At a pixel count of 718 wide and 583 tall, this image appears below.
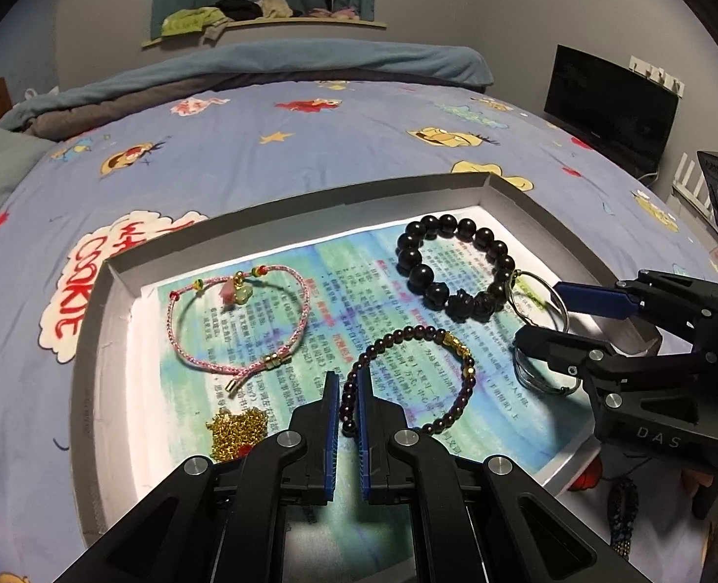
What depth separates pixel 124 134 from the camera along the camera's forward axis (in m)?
0.426

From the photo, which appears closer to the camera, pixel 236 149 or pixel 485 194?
pixel 485 194

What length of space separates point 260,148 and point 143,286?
0.249 metres

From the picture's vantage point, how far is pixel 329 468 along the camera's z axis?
0.219 feet

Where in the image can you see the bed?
[301, 144]

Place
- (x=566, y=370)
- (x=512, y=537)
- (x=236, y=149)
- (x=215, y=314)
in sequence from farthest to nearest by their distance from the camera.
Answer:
(x=236, y=149) → (x=215, y=314) → (x=566, y=370) → (x=512, y=537)

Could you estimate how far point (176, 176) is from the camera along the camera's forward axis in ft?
0.910

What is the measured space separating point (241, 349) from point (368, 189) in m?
0.128

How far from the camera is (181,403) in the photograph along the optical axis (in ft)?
0.379

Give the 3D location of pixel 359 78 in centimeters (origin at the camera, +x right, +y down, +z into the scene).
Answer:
(0.5, -69.1, 80.1)

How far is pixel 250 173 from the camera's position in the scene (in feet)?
0.905

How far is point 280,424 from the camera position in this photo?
0.116 m

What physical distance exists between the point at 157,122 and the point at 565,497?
77.6 centimetres

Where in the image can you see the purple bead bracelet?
(414, 374)

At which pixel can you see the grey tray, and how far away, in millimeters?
(120, 275), 143 millimeters

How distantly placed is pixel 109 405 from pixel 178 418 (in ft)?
0.124

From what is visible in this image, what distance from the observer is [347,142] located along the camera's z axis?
13.60 inches

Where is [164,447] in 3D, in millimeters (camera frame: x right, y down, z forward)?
(-85, 68, 100)

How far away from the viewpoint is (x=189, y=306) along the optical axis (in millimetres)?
154

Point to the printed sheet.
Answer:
(301, 325)

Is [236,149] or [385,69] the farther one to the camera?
[385,69]
